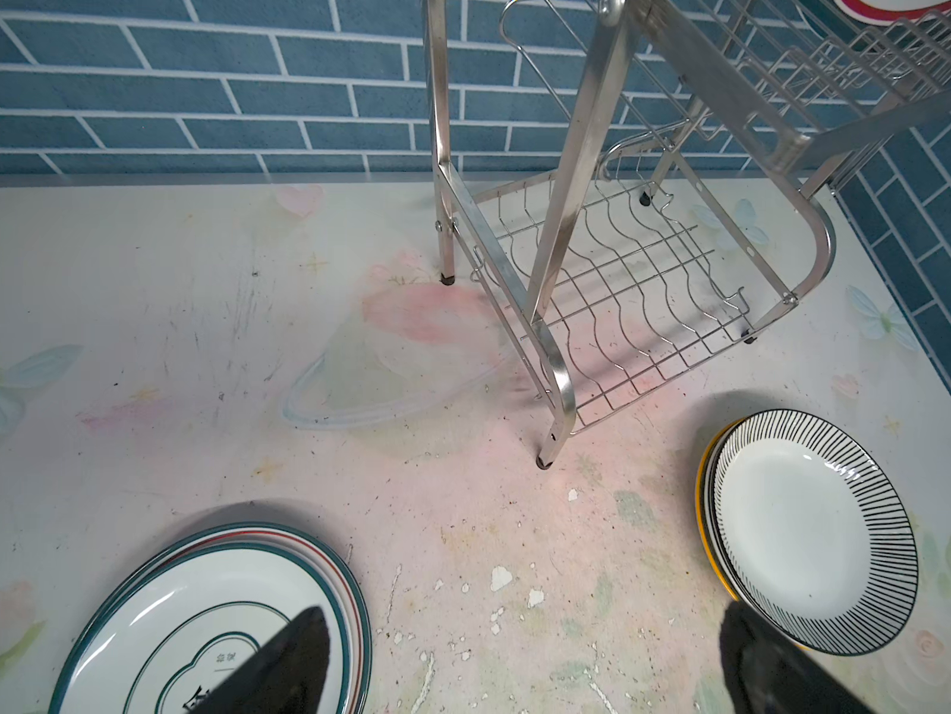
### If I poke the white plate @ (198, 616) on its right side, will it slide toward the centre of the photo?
no

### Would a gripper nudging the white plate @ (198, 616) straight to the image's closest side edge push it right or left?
left

